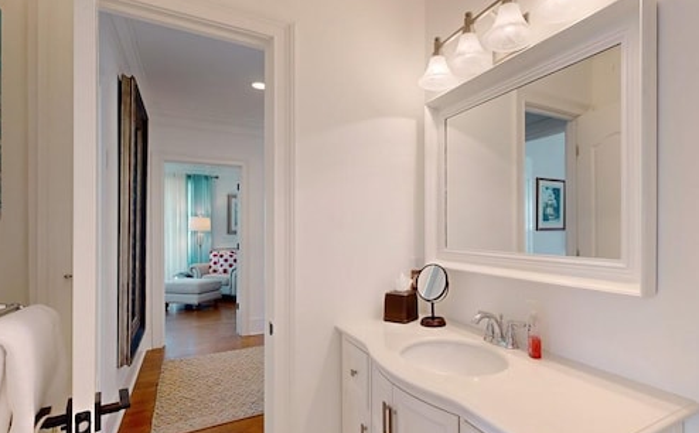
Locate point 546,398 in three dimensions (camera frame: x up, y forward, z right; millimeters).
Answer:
(-482, 920, 523)

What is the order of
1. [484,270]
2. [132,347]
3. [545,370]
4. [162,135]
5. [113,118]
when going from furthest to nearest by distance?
[162,135] → [132,347] → [113,118] → [484,270] → [545,370]

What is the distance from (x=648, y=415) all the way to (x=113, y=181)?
275 centimetres

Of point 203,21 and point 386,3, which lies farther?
point 386,3

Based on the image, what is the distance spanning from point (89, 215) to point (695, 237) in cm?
141

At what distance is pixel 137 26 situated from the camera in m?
2.48

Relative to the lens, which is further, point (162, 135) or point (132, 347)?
point (162, 135)

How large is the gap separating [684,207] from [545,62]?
65cm

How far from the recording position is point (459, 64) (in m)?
1.52

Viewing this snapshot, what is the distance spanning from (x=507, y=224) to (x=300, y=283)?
906 mm

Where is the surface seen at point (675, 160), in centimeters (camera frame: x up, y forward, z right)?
(15, 93, 87)

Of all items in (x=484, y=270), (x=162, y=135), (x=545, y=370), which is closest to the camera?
(x=545, y=370)

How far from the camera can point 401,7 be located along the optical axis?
74.3 inches

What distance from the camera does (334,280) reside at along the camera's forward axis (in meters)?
1.67

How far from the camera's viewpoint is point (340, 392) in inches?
65.1

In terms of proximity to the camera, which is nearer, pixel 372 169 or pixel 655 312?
pixel 655 312

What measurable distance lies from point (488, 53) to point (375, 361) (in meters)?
1.27

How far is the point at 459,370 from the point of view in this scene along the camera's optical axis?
141 cm

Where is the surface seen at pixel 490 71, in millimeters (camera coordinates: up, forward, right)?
(565, 1423, 554)

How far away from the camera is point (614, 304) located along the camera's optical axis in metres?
1.05

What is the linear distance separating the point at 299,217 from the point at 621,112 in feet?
3.93

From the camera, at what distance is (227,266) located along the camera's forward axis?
23.1 ft

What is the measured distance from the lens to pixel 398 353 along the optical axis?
53.5 inches
